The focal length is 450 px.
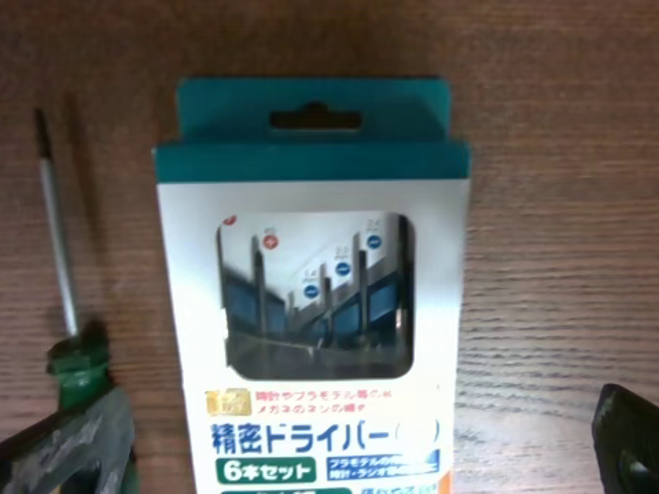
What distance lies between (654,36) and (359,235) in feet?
0.348

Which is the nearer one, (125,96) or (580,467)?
(125,96)

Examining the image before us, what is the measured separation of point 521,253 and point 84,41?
139mm

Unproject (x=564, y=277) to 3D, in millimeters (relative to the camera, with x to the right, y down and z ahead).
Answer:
(77, 10, 139)

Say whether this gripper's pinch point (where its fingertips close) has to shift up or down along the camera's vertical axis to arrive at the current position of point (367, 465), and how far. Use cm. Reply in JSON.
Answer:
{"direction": "down", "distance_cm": 2.8}

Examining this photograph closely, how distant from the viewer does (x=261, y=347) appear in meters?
0.119

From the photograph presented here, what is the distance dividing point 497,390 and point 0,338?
0.522ft

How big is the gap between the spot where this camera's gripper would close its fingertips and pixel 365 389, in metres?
0.027

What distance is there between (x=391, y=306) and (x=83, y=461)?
0.238 feet

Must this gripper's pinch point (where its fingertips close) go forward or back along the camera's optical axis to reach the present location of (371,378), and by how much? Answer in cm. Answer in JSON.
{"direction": "forward", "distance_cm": 2.6}

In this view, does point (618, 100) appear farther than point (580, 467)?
No

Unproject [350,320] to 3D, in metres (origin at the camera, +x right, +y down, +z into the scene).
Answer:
(0.006, 0.019, 0.118)

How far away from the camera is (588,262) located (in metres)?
0.138

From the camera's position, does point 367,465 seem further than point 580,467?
No

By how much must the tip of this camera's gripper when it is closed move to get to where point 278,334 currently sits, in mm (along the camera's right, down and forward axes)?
(-21, -12, 23)

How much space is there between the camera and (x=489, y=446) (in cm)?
15.4

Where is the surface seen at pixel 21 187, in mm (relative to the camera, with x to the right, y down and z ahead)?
(-87, -17, 133)

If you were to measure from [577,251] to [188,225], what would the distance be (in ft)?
0.383

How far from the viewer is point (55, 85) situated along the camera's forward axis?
0.414 feet

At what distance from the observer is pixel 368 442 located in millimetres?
125

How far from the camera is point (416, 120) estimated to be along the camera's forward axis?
0.124m

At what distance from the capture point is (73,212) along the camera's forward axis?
0.134 metres

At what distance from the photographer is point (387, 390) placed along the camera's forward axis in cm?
12.1

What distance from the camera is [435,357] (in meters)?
0.119

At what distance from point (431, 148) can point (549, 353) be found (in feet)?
0.285
